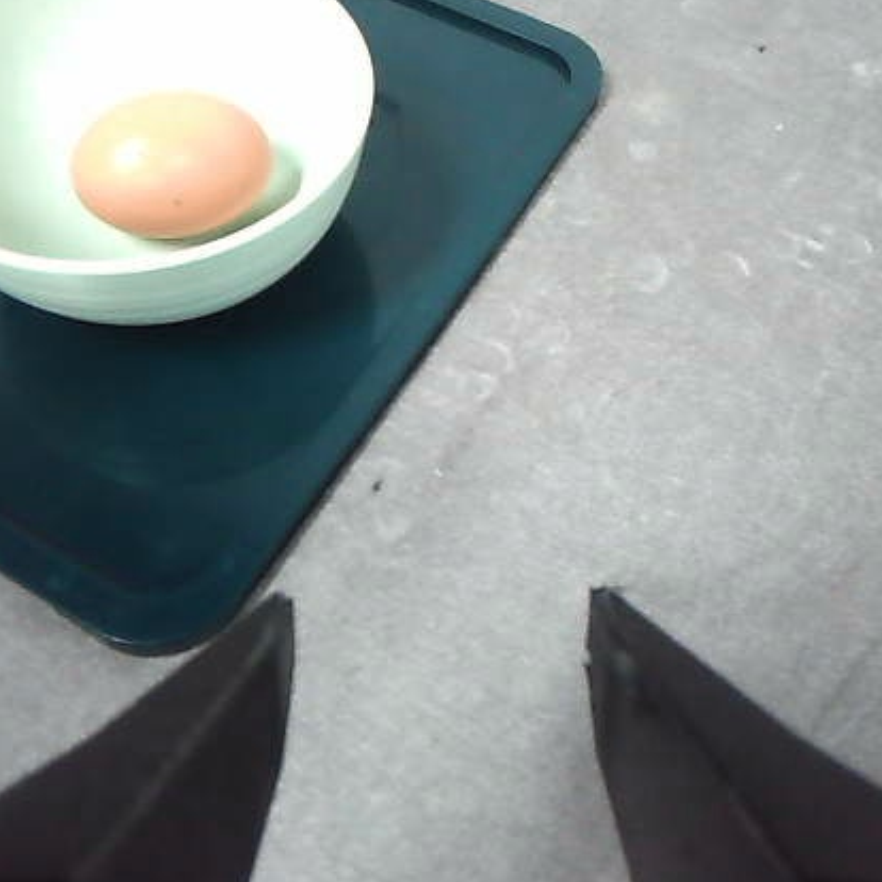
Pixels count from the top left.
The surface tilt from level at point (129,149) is 15 degrees.
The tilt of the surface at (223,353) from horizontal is 2 degrees.
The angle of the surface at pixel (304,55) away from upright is 29 degrees.
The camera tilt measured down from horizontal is 61 degrees.
